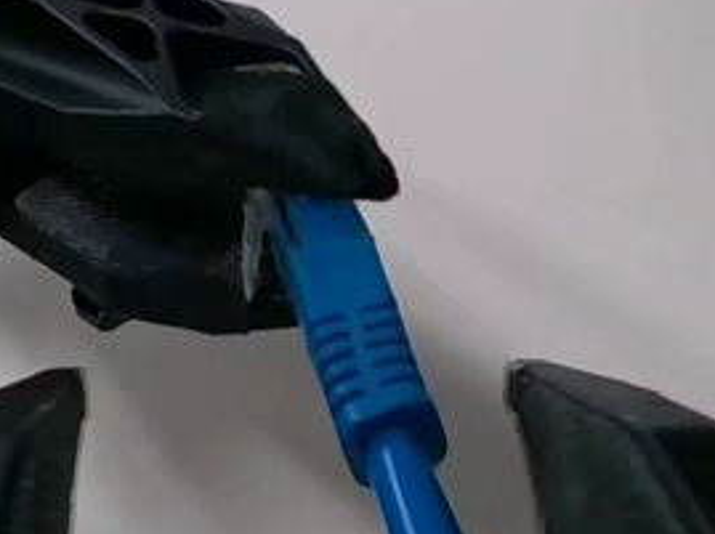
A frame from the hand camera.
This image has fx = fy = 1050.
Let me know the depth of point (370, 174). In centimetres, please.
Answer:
11.8
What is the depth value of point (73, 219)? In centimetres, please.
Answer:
14.2
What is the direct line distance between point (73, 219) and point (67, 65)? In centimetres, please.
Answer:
2.6
